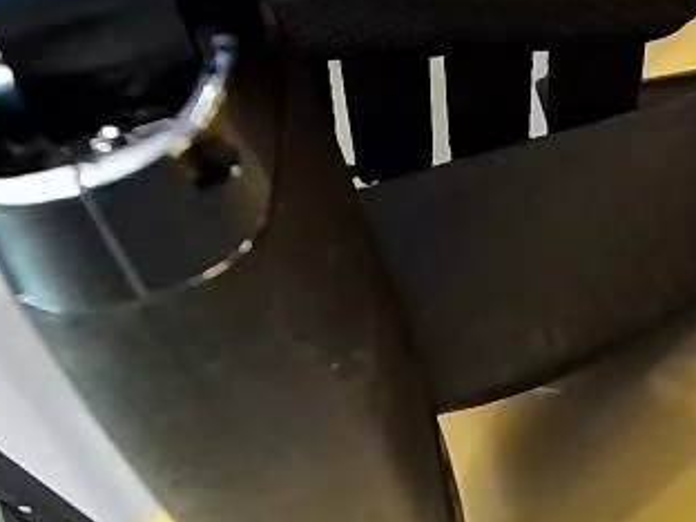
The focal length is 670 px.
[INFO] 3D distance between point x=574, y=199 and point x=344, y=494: 5 cm.
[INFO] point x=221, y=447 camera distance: 7 cm.
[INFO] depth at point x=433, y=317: 8 cm.
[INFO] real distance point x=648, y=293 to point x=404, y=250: 3 cm.
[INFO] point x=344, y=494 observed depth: 7 cm.
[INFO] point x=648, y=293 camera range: 8 cm.
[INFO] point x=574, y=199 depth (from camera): 8 cm.
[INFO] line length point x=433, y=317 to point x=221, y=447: 3 cm.
